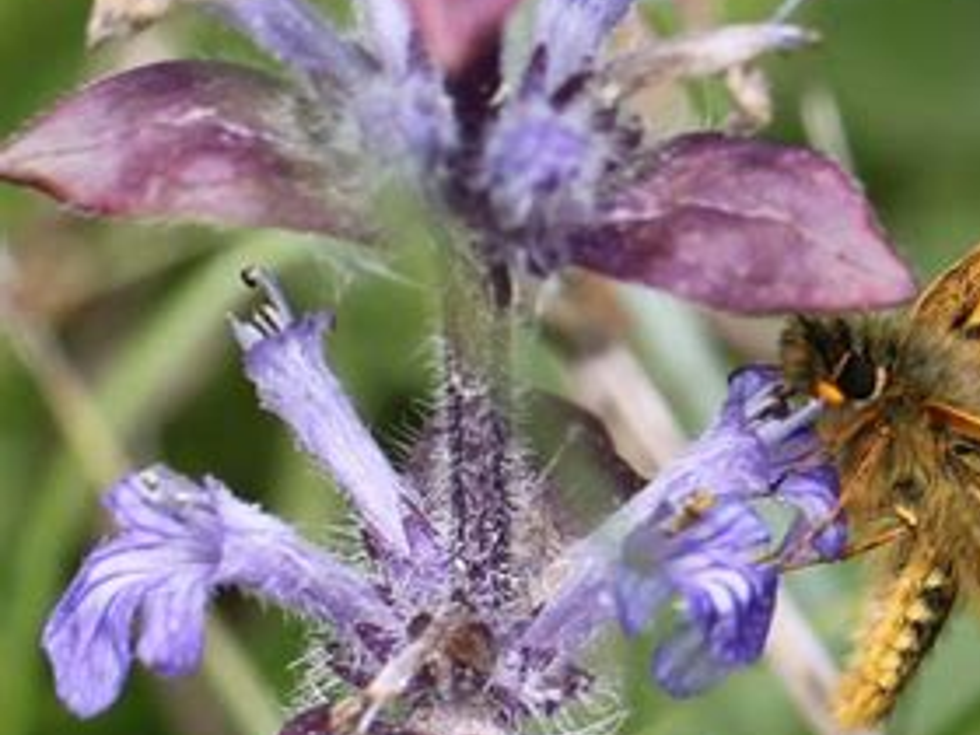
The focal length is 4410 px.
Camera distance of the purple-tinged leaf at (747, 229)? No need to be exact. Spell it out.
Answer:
Seventeen centimetres.
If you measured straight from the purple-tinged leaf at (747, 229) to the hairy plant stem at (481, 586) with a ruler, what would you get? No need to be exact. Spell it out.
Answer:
Two centimetres.
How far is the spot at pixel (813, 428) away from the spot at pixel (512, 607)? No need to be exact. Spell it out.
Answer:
Two centimetres.
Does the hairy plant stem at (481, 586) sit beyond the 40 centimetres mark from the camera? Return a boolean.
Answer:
False
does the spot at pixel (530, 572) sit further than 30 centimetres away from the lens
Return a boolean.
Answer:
False
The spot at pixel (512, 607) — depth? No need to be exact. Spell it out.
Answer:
Eighteen centimetres.
